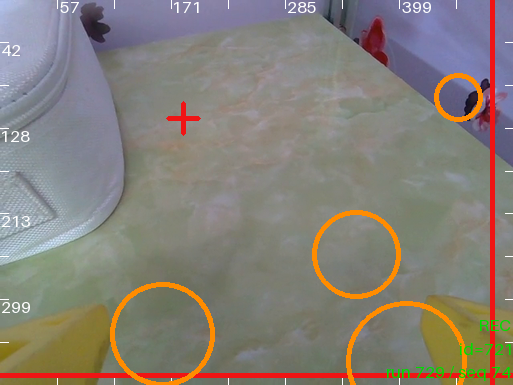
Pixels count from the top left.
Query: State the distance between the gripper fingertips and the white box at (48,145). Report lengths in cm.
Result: 12.7 cm
